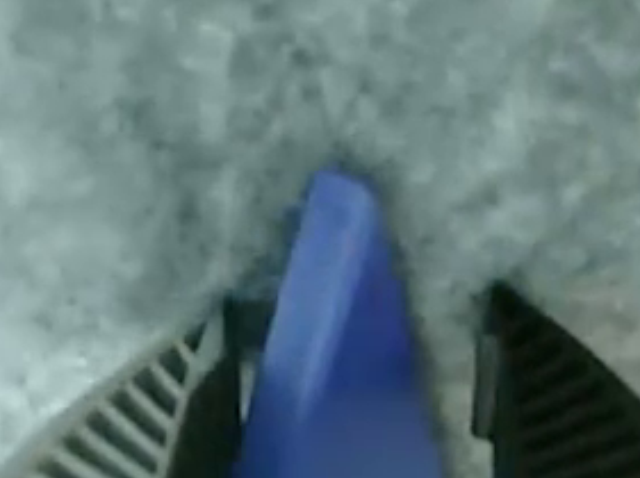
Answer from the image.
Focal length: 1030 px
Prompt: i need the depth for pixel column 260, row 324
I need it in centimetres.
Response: About 11.3 centimetres from the camera.

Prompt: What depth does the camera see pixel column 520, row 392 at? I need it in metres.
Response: The camera is 0.104 metres from pixel column 520, row 392.

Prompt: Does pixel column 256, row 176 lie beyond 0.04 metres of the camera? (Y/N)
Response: Y.

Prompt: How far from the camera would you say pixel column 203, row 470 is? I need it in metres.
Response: I'd say 0.105 metres.

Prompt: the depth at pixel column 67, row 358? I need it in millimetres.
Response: 115 millimetres from the camera.

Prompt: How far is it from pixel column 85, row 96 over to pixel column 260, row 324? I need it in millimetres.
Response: They're about 33 millimetres apart.

